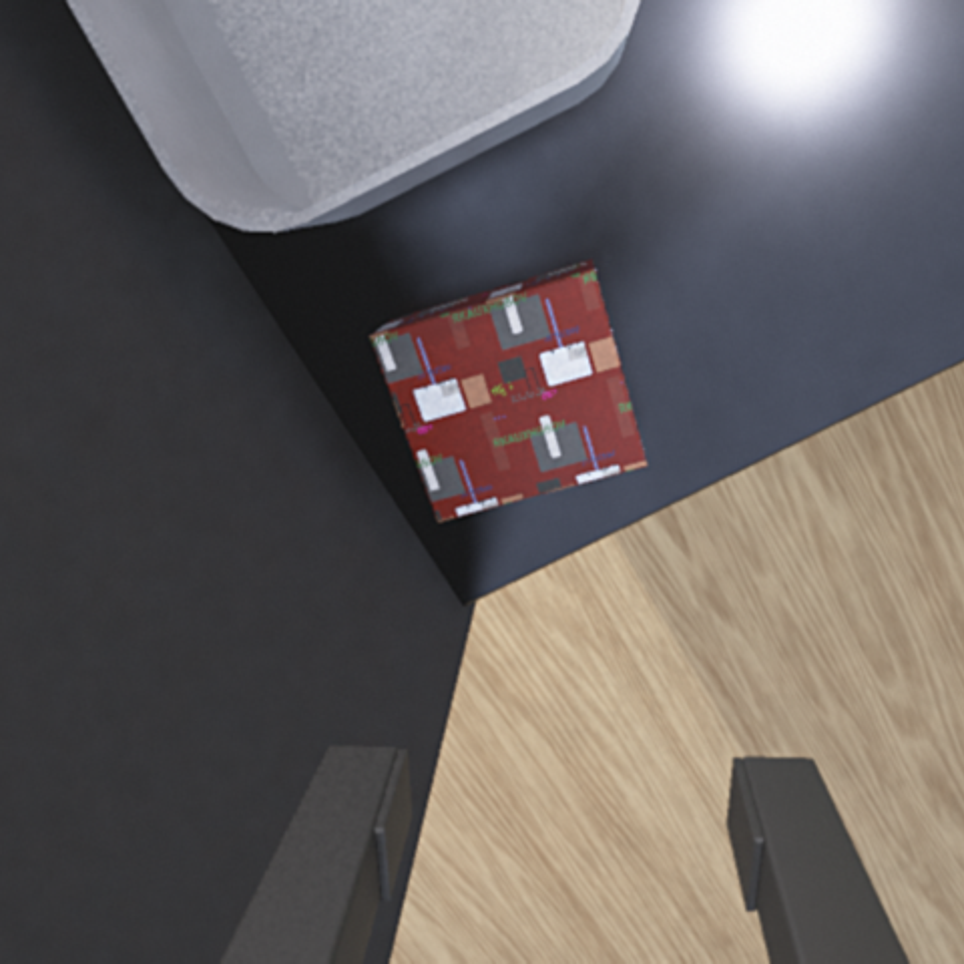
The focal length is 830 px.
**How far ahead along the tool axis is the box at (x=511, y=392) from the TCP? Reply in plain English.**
Roughly 23.7 cm ahead of the tips.

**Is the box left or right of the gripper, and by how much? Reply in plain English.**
That's 2.6 cm to the left.

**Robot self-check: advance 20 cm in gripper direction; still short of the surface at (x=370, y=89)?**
Yes

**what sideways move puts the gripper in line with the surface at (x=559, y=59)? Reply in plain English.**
0.8 cm to the left.

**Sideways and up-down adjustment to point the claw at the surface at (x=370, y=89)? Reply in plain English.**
It needs 8.5 cm to the left and 10.9 cm up.

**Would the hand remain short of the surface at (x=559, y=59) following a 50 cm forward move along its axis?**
No

